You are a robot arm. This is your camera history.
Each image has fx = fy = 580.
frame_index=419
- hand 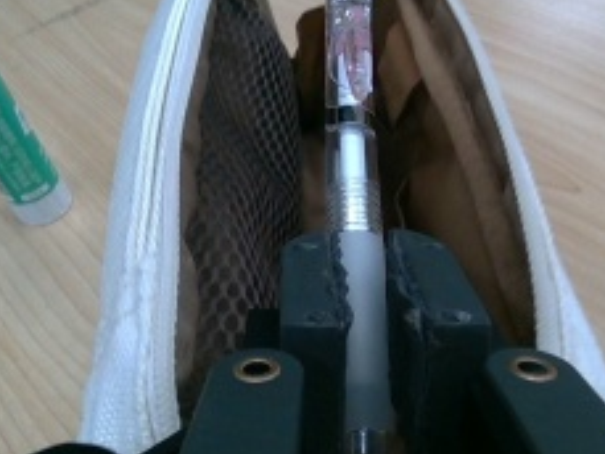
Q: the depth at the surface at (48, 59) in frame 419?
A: 35.1 cm.
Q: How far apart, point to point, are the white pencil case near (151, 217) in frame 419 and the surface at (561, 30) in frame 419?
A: 27.8 cm.
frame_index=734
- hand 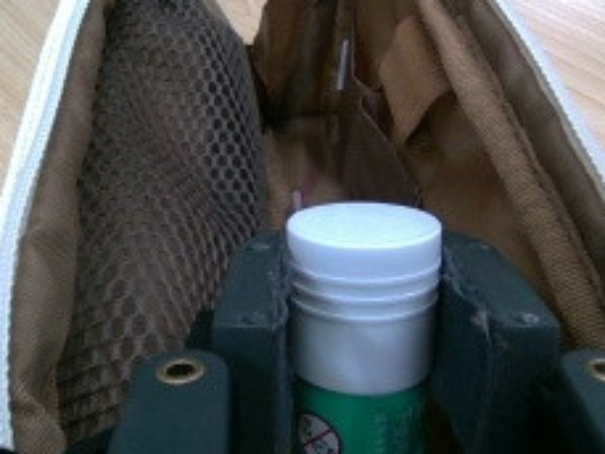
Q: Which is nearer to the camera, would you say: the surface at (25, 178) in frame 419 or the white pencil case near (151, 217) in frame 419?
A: The white pencil case near (151, 217) in frame 419.
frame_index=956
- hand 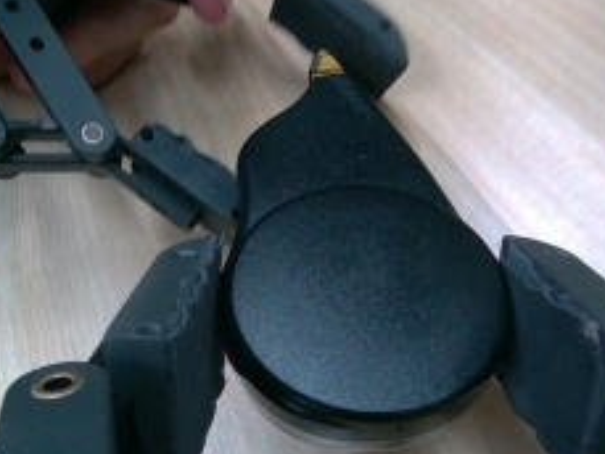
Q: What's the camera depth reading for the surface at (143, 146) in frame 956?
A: 13.1 cm.
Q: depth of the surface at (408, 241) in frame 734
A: 8.6 cm.
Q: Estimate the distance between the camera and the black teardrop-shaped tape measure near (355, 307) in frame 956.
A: 8.2 cm.
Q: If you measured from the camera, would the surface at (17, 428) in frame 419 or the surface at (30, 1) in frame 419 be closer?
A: The surface at (17, 428) in frame 419.
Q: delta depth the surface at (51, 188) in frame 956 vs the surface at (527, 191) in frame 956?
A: 6.2 cm.
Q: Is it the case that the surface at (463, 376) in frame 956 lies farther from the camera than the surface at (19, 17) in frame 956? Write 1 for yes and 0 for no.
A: 0
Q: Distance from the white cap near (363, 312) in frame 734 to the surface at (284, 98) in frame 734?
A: 15.6 cm.
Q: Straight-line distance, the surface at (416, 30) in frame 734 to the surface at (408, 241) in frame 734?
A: 7.5 cm.
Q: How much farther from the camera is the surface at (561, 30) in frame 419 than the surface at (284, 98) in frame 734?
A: 8.1 cm.
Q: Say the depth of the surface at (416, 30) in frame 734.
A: 14.1 cm.
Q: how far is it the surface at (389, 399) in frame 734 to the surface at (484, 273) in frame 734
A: 2.4 cm.
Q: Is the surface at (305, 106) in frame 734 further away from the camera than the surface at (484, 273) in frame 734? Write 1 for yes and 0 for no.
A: 1
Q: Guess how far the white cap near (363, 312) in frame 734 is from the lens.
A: 8.5 cm.
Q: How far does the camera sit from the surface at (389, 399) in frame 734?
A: 8.7 cm.
